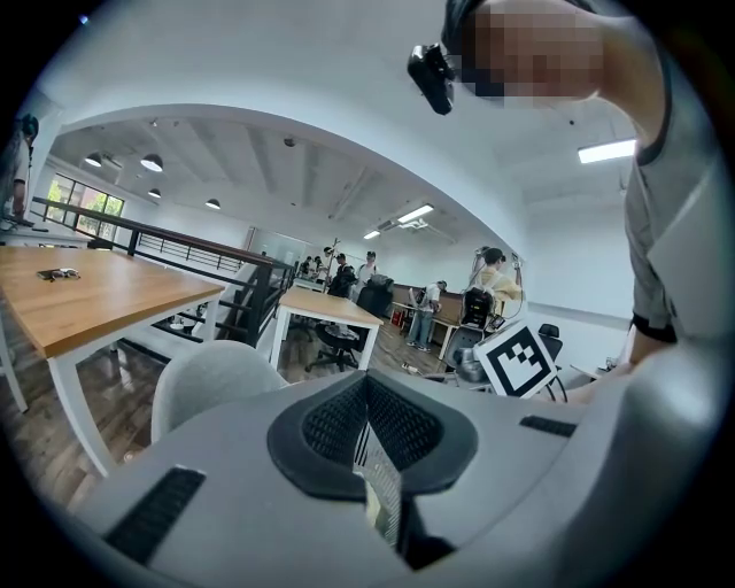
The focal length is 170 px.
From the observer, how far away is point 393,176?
4.715 ft

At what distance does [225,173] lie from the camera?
3386 millimetres

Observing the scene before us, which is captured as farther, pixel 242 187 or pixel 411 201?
pixel 242 187

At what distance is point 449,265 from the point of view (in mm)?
3535

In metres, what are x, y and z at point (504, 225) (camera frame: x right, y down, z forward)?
(1.822, -0.842, 1.828)

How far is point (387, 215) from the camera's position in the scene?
4560mm

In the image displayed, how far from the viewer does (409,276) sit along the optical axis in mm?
4593

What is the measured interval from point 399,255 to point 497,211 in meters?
3.410

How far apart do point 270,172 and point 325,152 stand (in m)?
2.100

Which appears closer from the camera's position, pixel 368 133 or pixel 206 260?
pixel 368 133

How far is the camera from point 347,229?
503.3cm

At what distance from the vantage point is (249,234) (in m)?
4.223

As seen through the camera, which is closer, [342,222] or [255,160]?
[255,160]

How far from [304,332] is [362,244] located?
11.921ft

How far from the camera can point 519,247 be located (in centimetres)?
200.9

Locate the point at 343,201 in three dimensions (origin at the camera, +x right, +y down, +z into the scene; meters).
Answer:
(-0.551, -2.264, 4.125)

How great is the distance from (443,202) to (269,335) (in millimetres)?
2423

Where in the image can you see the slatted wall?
(380, 488)
